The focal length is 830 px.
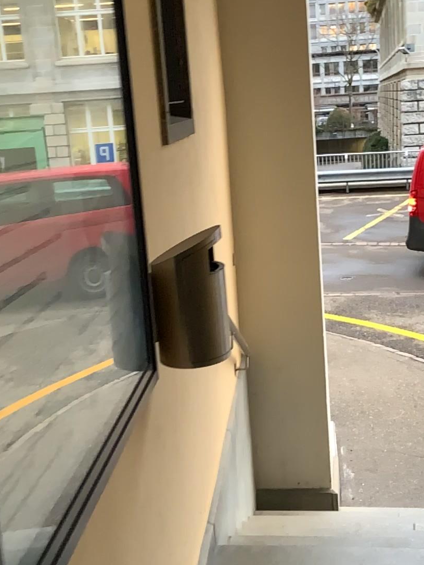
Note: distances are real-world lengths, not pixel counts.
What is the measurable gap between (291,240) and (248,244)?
0.24 m

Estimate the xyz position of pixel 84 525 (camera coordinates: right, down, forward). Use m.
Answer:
(-0.21, 0.41, 1.46)

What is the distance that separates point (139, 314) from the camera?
184 cm

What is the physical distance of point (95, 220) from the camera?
1493mm

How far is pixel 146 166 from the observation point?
7.19 ft

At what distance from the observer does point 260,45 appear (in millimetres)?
4230

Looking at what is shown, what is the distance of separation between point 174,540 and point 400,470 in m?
2.78

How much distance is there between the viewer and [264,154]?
435 centimetres

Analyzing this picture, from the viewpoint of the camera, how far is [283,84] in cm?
426

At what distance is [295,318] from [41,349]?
11.6 feet

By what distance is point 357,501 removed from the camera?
14.5 ft

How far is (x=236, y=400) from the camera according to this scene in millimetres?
3660

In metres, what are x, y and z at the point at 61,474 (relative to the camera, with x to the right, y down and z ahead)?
(-0.21, 0.27, 1.21)

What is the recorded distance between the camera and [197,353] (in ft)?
6.78

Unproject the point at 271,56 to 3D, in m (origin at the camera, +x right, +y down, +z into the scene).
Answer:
(0.31, -1.17, 4.23)

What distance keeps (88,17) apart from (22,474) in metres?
0.83
